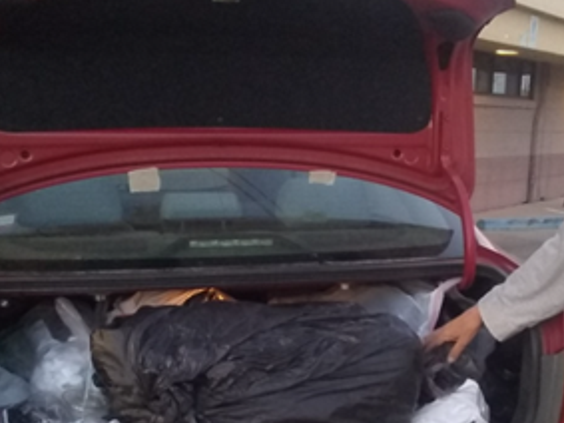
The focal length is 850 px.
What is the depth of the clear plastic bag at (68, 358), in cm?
224.4
